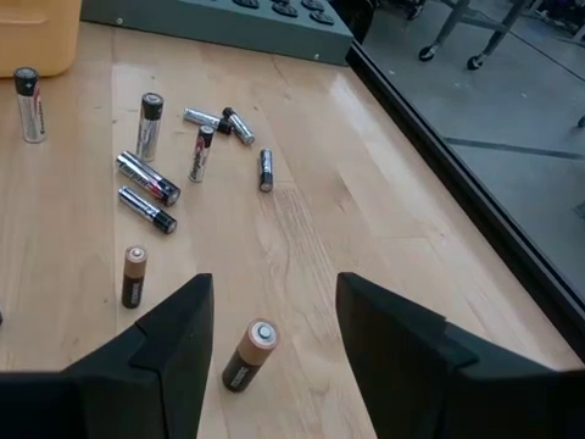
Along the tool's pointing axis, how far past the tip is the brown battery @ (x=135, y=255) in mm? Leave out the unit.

69

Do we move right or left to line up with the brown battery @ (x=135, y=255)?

left

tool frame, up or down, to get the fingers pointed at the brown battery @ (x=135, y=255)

down

